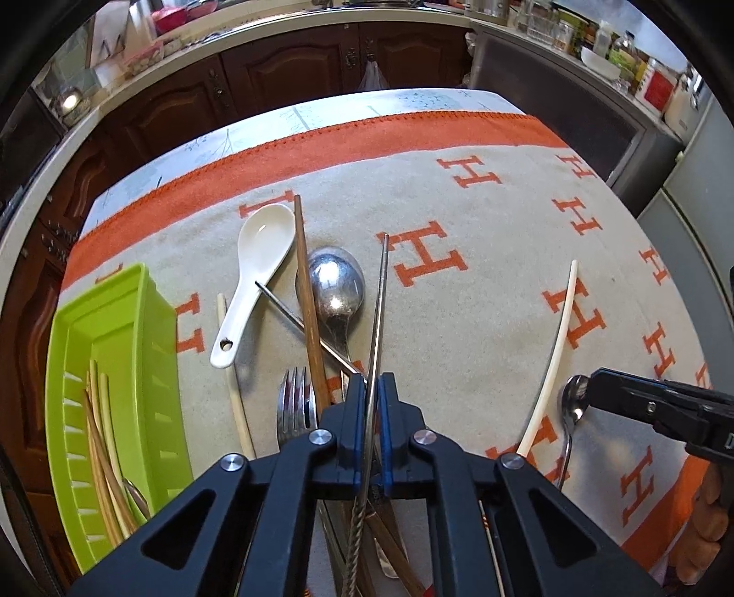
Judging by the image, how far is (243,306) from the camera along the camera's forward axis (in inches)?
5.63

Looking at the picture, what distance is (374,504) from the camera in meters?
0.112

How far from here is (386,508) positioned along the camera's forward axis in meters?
0.113

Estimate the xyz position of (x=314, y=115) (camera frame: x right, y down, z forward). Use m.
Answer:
(-0.062, -0.234, 0.276)

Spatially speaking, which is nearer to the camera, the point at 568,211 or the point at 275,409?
the point at 275,409

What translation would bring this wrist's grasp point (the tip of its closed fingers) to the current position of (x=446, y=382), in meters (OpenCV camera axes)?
(0.044, 0.004, 0.014)

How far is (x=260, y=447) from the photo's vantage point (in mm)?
131

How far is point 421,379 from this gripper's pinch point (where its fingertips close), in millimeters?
34

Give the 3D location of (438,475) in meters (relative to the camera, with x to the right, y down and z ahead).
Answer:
(0.019, 0.044, 0.064)

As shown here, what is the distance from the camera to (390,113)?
274mm

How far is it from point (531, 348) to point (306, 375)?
0.134 metres

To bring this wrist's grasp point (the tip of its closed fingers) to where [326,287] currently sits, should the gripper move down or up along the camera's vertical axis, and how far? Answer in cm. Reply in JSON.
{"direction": "up", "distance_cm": 4.8}

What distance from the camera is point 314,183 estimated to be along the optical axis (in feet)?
0.691

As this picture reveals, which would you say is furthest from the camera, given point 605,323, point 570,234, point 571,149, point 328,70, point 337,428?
point 328,70

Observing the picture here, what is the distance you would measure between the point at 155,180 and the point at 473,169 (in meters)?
0.355

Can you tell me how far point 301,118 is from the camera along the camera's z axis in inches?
10.80

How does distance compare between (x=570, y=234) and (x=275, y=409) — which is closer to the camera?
(x=275, y=409)

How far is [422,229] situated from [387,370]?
0.330ft

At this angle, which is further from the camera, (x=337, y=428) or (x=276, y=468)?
(x=337, y=428)

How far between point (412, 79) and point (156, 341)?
936 millimetres

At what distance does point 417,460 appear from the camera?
0.242ft

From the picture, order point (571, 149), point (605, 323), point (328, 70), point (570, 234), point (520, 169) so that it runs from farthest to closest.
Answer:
1. point (328, 70)
2. point (571, 149)
3. point (520, 169)
4. point (570, 234)
5. point (605, 323)

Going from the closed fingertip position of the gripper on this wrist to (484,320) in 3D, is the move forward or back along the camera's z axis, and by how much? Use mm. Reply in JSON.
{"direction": "forward", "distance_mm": 29}

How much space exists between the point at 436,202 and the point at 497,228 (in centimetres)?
5.1

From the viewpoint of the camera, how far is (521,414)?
13.5cm

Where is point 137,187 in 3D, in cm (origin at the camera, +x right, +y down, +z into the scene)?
(-28.8, -15.7, 24.4)

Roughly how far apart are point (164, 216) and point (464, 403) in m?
0.290
